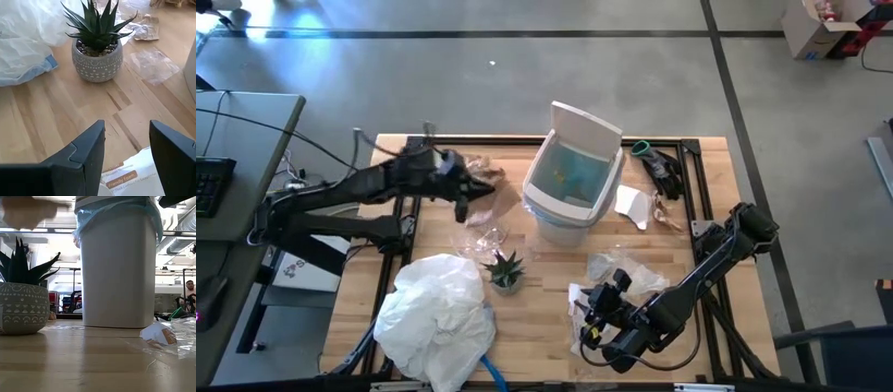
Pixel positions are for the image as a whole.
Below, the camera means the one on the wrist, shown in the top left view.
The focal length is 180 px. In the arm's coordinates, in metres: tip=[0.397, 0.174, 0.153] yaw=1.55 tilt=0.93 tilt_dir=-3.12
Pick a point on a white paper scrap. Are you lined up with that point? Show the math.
White paper scrap: at (121, 177)
Where the gripper would land if it went straight down: (127, 174)
Gap right in the picture ≈ -0.008 m
Gap up in the picture ≈ -0.004 m
Picture right, in the arm's axes = (cos(yaw), sin(yaw)) = (cos(1.55), sin(1.55)) = (0.021, 1.000)
Picture up, in the arm's axes = (-sin(yaw), cos(yaw)) = (-1.000, 0.021)
Move = gap right × picture right + gap up × picture up = -0.008 × (0.021, 1.000) + (-0.004) × (-1.000, 0.021) = (0.004, -0.008) m
Goal = tip + move = (0.397, 0.174) + (0.004, -0.008) = (0.401, 0.166) m
Length of the move = √(0.004² + (-0.008)²) = 0.009 m
Lined up (within 0.02 m)? 0.009 < 0.02, so yes
